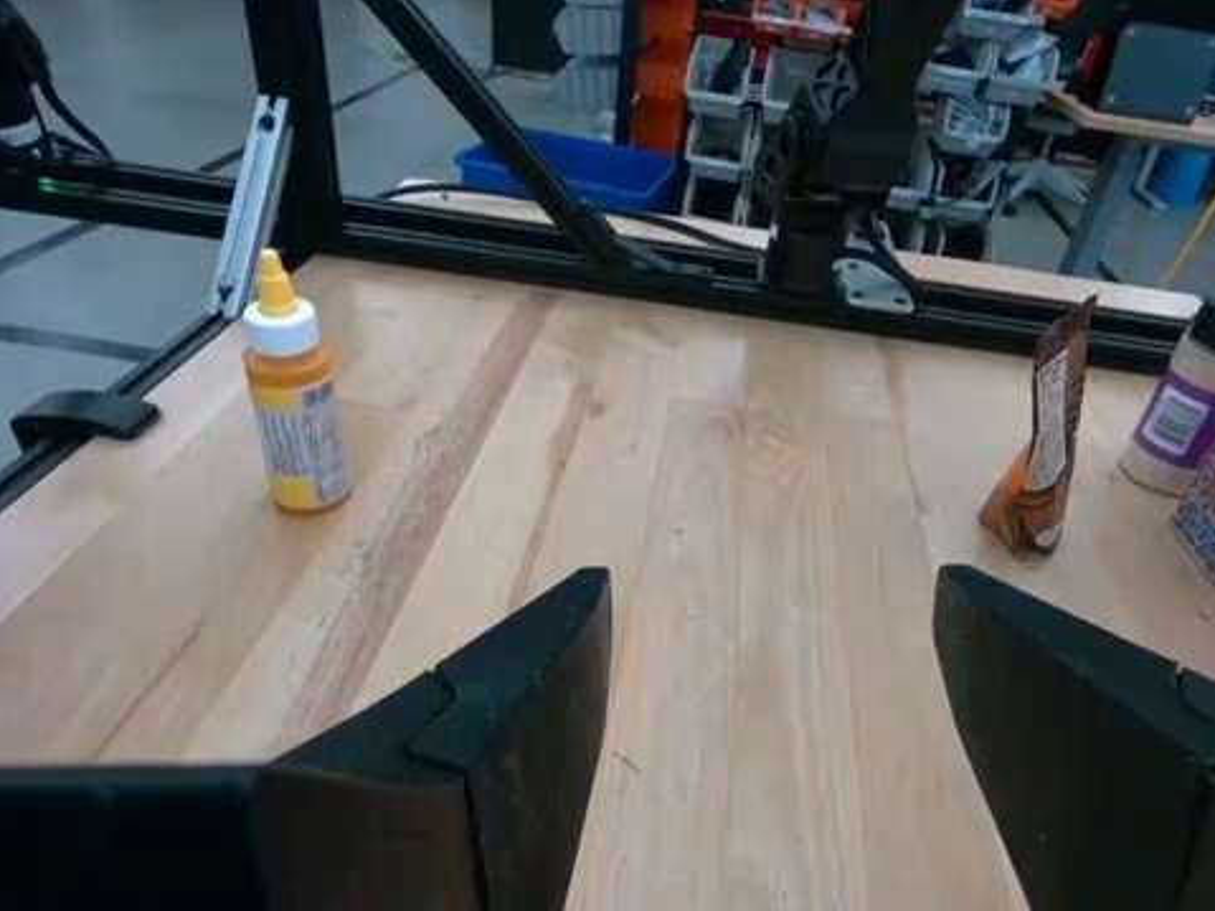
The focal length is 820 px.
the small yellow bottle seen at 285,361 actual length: 117 mm
